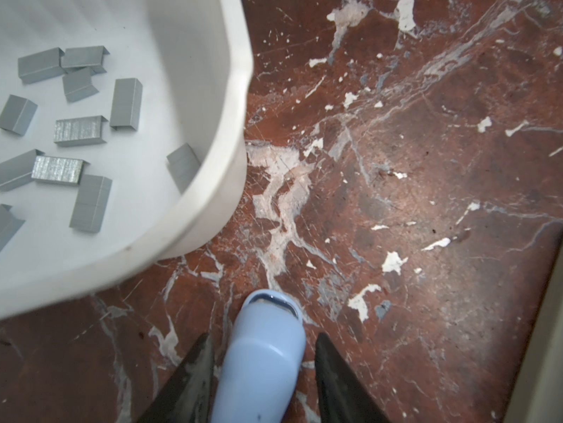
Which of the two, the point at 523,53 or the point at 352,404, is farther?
the point at 523,53

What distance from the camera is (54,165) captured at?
0.117 meters

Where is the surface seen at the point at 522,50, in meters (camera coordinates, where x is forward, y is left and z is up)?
(0.134, -0.126, 0.079)

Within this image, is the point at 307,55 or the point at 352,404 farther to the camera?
the point at 307,55

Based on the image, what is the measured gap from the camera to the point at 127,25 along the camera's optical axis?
0.135 meters

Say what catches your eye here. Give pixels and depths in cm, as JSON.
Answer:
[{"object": "small light-blue stapler", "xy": [262, 366], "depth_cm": 7.2}]

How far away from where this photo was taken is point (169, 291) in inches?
4.53

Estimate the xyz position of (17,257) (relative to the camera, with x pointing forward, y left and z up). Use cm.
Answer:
(11.5, 13.9, -2.3)

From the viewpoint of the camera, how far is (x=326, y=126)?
12.9 centimetres

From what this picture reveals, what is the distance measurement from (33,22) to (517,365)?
29.1 cm

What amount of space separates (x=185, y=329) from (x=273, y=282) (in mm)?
48

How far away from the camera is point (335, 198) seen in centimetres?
12.2

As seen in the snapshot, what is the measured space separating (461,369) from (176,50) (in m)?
0.207

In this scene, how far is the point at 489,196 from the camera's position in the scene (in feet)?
0.398

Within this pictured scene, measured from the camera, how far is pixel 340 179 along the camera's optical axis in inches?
4.88

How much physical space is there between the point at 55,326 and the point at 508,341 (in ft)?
0.698

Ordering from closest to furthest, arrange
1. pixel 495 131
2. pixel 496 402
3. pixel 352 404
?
1. pixel 352 404
2. pixel 496 402
3. pixel 495 131

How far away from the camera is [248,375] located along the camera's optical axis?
0.238 feet
